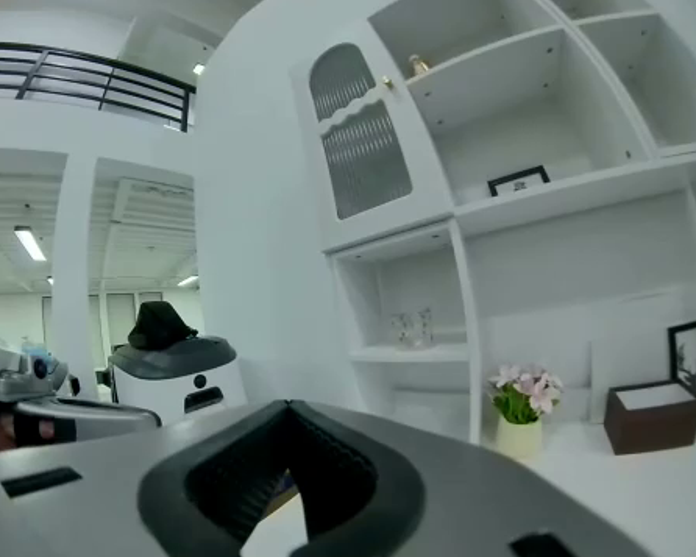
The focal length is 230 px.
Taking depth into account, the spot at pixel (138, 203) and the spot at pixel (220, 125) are 1.39 m apart.
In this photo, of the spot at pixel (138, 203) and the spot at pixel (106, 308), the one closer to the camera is the spot at pixel (138, 203).
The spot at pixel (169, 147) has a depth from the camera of 1.47 m.
